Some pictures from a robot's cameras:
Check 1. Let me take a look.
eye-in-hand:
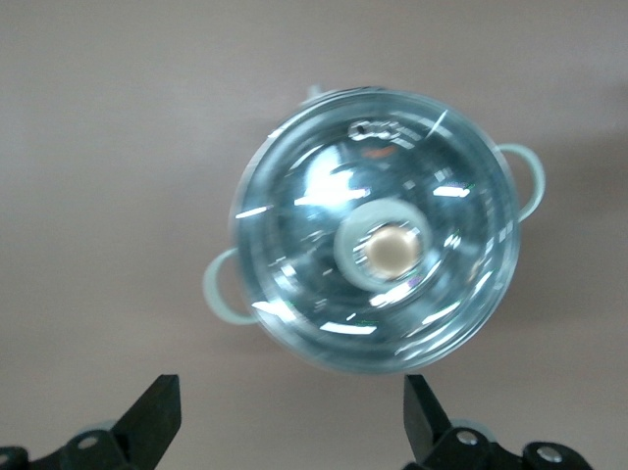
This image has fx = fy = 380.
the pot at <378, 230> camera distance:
0.266 metres
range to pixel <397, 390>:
0.485 metres
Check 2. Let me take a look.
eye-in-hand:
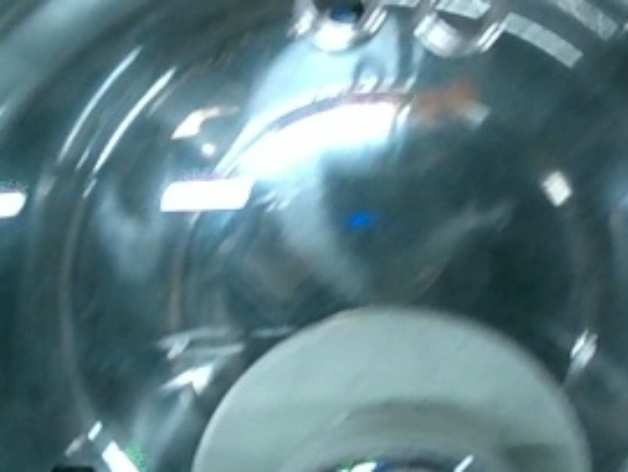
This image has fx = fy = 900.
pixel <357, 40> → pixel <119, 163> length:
0.065 metres
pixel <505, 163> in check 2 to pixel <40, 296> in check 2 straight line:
0.127 metres
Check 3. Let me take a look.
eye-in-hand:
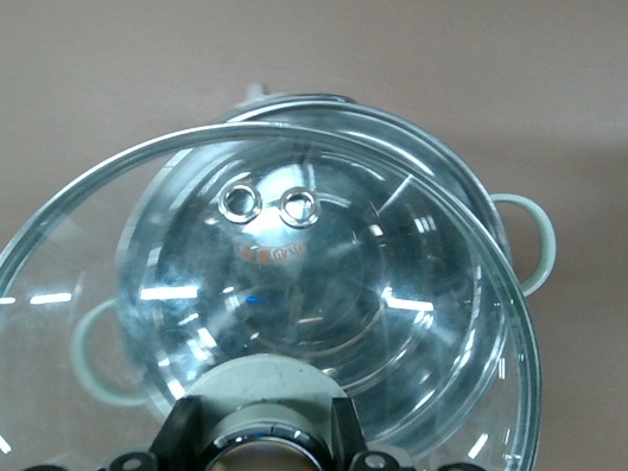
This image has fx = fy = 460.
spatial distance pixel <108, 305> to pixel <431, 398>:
0.166 metres
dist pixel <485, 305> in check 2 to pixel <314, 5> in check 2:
0.108 metres
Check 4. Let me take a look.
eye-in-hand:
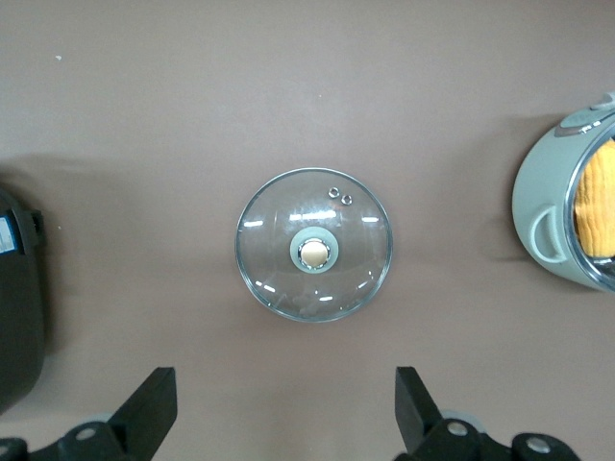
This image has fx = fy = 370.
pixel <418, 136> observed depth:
0.544 metres
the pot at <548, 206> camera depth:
0.448 metres
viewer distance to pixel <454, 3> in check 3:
0.394 metres
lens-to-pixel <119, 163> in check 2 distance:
0.225 metres
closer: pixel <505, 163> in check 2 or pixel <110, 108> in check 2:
pixel <110, 108> in check 2
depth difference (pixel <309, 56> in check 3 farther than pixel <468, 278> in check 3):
0.165 metres
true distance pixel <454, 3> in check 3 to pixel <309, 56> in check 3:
0.130 metres
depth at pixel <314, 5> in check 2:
0.209 metres
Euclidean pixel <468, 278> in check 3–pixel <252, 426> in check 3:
0.131 metres
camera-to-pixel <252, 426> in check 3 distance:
0.138 metres
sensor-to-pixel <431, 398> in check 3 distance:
0.229 metres
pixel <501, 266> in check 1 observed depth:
0.339 metres
